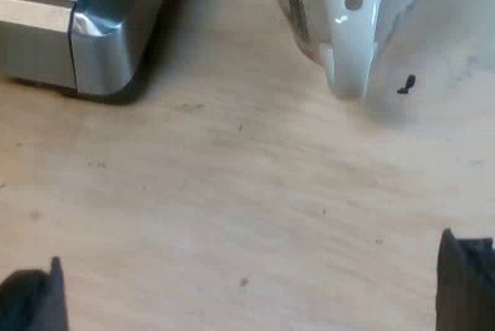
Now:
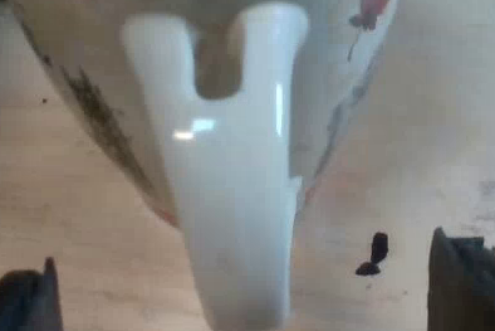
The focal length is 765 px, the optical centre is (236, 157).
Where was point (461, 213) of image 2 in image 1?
[455, 71]
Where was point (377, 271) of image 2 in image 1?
[407, 92]
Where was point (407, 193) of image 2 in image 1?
[430, 57]
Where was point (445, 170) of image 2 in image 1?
[451, 48]
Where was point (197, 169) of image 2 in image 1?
[341, 34]
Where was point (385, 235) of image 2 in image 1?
[414, 76]
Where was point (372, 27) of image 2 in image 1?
out of view
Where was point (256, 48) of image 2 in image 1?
out of view
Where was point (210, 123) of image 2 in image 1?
[348, 18]
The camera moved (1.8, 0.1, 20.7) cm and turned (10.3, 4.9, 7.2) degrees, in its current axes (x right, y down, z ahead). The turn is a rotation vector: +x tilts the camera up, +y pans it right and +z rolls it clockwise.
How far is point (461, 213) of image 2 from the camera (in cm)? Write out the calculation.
Match in image 1: (455, 71)
Lens distortion: small
Corrected for the turn = (455, 71) rotated by (-10.3, -4.9, -7.2) degrees = (381, 187)
Shift in x = 381 − 461 = -80 px
Pixels from centre = 381 − 236 = 145 px
Depth = (focal length × move right − pixels from centre × move ahead) / shift = (765 × 1.8 − 145 × 20.7) / (-80) = (1377 − 3001.5) / (-80) = -1624.5 / (-80) = 20.3 cm
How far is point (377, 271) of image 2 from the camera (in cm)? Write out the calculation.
Match in image 1: (407, 92)
Lens distortion: small
Corrected for the turn = (407, 92) rotated by (-10.3, -4.9, -7.2) degrees = (339, 213)
Shift in y = 213 − 271 = -58 px
Pixels from centre = 213 − 157 = 56 px
Depth = (focal length × move down − pixels from centre × move ahead) / shift = (765 × 0.1 − 56 × 20.7) / (-58) = (76.5 − 1159.2) / (-58) = -1082.7 / (-58) = 18.7 cm
